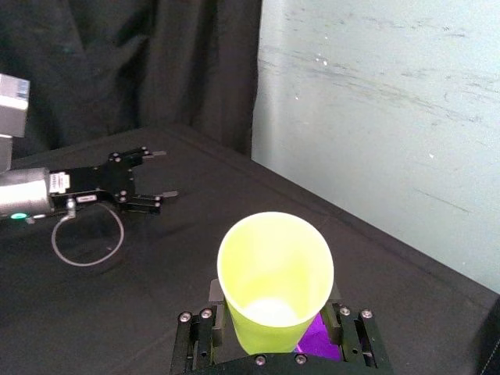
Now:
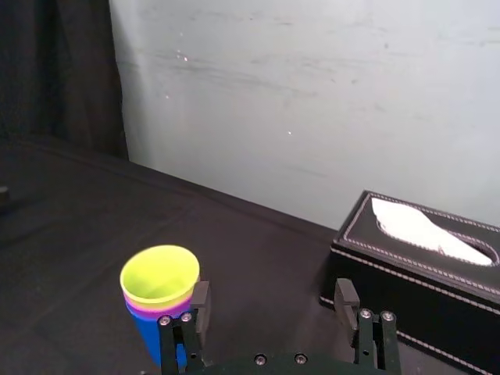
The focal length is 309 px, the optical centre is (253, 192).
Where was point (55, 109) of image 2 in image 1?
[196, 102]
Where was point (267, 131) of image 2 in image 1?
[404, 150]
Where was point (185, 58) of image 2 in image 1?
[324, 62]
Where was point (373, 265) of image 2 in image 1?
out of view
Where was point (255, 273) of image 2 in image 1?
[394, 322]
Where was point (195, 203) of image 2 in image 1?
[327, 223]
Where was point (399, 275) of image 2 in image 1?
out of view
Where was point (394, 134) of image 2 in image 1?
out of view
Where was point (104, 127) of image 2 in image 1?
[234, 122]
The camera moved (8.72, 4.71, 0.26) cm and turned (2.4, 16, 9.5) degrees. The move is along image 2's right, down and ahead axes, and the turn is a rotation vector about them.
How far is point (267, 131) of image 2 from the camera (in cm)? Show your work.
In image 1: (404, 150)
Lens distortion: small
Without the rotation = (404, 150) rotated by (-2.4, -16, -9.5) degrees = (301, 151)
Parallax in x = 301 - 267 = 34 px
Pixels from centre = 301 - 253 = 48 px
Depth = (focal length × move right - pixels from centre × move ahead) / parallax = (309 × 8.72 - 48 × 0.26) / 34 = (2694.48 - 12.48) / 34 = 2682 / 34 = 78.9 cm
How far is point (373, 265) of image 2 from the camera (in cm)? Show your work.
In image 1: out of view, so can't triangulate
Depth ≈ 29.7 cm
